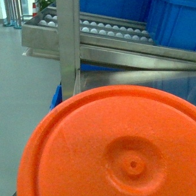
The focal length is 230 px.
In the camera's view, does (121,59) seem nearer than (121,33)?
Yes

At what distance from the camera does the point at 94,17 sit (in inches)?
45.31

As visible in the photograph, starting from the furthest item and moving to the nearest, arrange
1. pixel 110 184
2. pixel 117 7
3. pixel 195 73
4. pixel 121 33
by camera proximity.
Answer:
1. pixel 117 7
2. pixel 121 33
3. pixel 195 73
4. pixel 110 184

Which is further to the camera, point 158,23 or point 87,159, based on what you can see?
point 158,23

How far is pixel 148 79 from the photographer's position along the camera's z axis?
0.70 m

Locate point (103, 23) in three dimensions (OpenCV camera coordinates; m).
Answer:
(0.029, -0.380, 1.163)

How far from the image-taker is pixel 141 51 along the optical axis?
0.78m

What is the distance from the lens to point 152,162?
7.4 cm

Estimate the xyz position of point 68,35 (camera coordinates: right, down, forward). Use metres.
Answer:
(-0.090, -0.192, 0.692)

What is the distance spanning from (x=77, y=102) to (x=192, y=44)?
32.99 inches

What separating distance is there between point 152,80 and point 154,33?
12.17 inches

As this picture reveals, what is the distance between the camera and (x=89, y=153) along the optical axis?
75 mm

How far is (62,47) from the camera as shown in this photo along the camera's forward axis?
0.71 metres

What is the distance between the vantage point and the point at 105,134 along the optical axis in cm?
7.8

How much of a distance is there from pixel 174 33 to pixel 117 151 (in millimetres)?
812

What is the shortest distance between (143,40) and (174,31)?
0.18 metres

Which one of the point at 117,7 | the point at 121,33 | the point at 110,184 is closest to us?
the point at 110,184

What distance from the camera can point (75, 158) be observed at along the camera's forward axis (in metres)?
0.07

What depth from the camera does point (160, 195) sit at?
70 millimetres

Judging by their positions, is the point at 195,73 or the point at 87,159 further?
the point at 195,73

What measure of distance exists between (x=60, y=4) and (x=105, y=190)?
652 millimetres

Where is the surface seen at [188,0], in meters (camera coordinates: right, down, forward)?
(0.294, -0.319, 0.755)

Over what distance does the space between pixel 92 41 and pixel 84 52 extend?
0.182 feet
